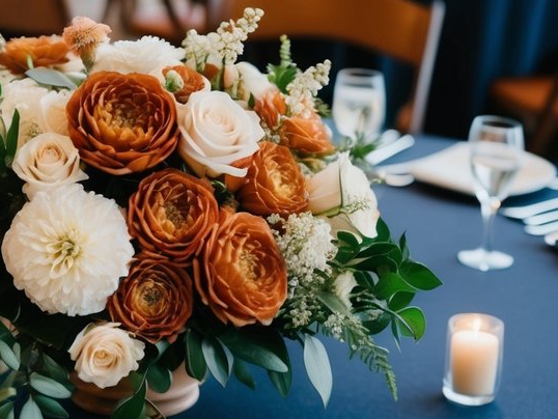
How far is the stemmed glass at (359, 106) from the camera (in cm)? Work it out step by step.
Opposite edges: (358, 68), (359, 143)
Real span ≈ 11.4 cm
Apparent span = √((359 - 358)² + (143 - 68)²) = 75 px
Focal length ≈ 1440 px
Distance = focal length × real span / apparent span = 1440 × 11.4 / 75 = 218.9 cm
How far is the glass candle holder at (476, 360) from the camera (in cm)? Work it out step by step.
Opposite edges: (477, 313), (469, 406)
Real span ≈ 9.8 cm
Apparent span = √((477 - 469)² + (406 - 313)²) = 93 px
Distance = focal length × real span / apparent span = 1440 × 9.8 / 93 = 151.7 cm
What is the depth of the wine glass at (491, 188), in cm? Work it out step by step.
Opposite edges: (499, 116), (484, 271)
Real span ≈ 20.0 cm
Apparent span = √((499 - 484)² + (271 - 116)²) = 156 px
Distance = focal length × real span / apparent span = 1440 × 20.0 / 156 = 184.6 cm
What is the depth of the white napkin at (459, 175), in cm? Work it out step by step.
Opposite edges: (400, 163), (548, 186)
Real span ≈ 22.8 cm
Apparent span = √((548 - 400)² + (186 - 163)²) = 150 px
Distance = focal length × real span / apparent span = 1440 × 22.8 / 150 = 218.9 cm
